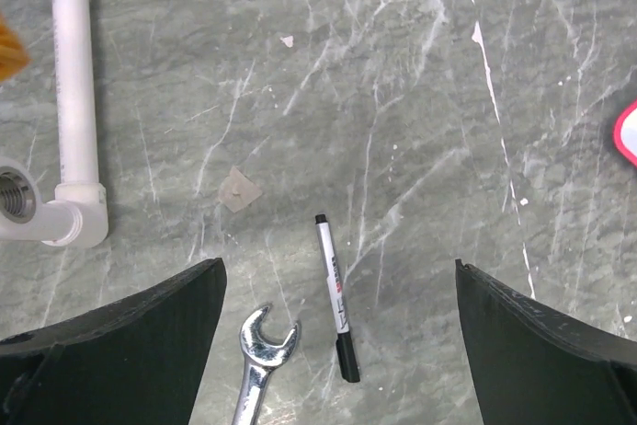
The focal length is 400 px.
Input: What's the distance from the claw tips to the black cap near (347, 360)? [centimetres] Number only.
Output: 20.2
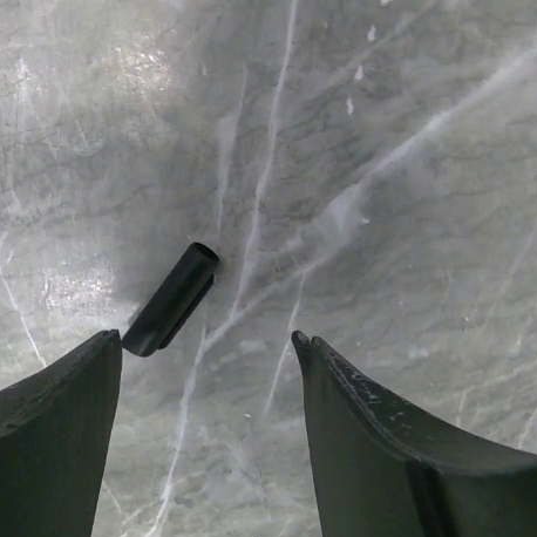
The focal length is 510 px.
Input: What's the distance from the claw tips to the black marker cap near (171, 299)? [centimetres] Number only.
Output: 2.2
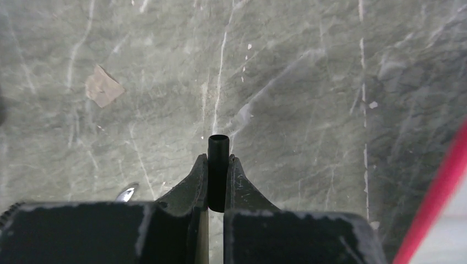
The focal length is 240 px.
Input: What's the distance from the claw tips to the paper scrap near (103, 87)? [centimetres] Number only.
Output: 15.2
